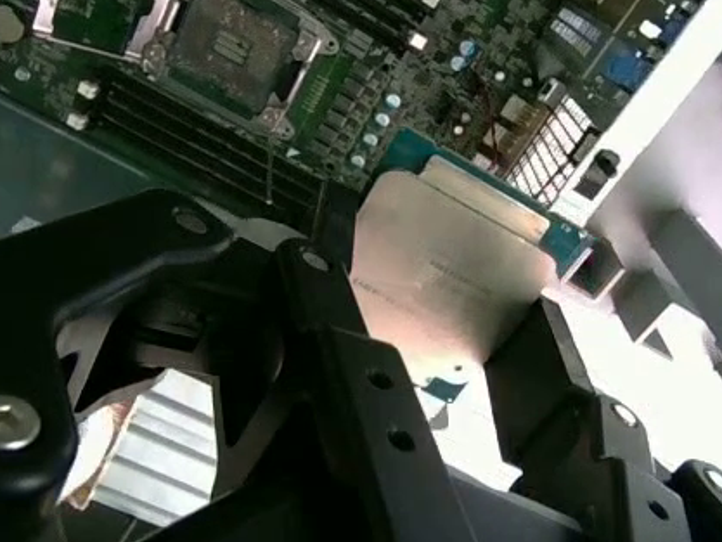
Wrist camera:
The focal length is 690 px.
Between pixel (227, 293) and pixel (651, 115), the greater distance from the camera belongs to pixel (651, 115).
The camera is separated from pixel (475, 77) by 389 millimeters.
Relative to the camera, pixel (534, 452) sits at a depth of 124 millimeters.
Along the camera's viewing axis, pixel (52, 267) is 84 millimeters out.
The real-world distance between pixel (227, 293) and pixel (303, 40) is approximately 308 millimeters.
